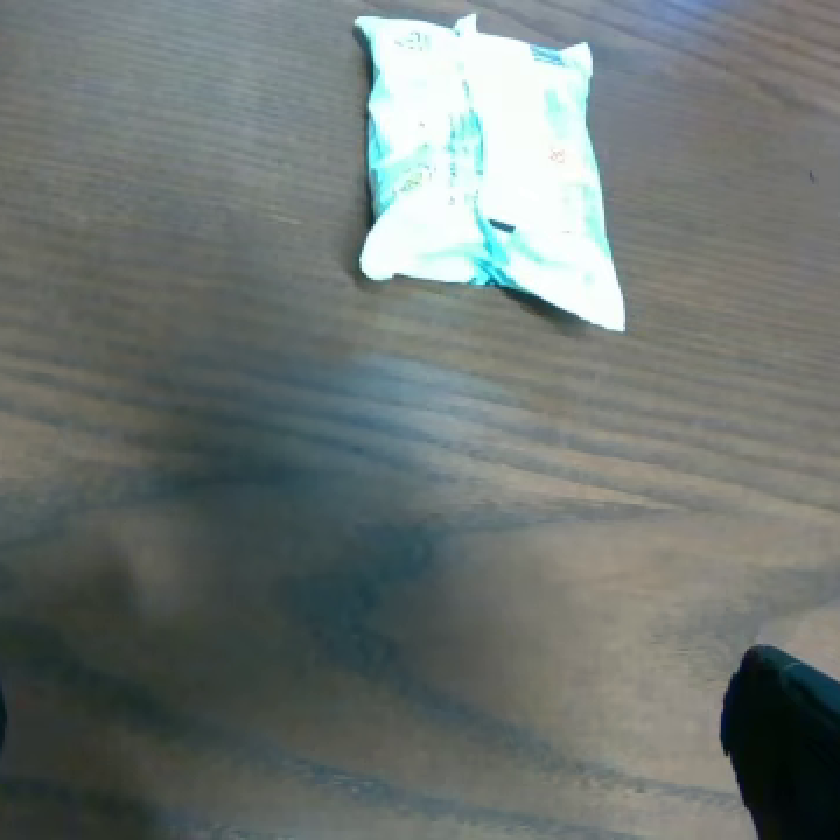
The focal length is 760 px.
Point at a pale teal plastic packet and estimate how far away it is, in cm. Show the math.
Location: (484, 176)
Edges: (372, 176), (599, 171)
Apparent size = √((599 - 372)² + (176 - 171)²) = 227 px
Real size ≈ 7.7 cm
Distance = focal length · real size / apparent size = 760 · 7.7 / 227 = 25.8 cm
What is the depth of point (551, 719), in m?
0.19
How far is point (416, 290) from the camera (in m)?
0.23
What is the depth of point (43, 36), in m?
0.24
